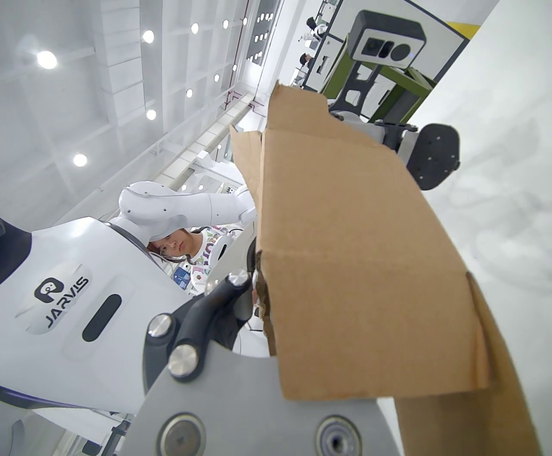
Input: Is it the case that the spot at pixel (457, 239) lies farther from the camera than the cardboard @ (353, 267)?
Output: Yes
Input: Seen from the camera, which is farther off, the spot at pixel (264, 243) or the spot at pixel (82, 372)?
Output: The spot at pixel (82, 372)
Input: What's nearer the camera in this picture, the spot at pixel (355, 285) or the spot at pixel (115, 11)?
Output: The spot at pixel (355, 285)
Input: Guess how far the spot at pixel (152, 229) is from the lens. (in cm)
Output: 46.0 cm
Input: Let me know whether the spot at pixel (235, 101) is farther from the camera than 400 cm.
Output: Yes
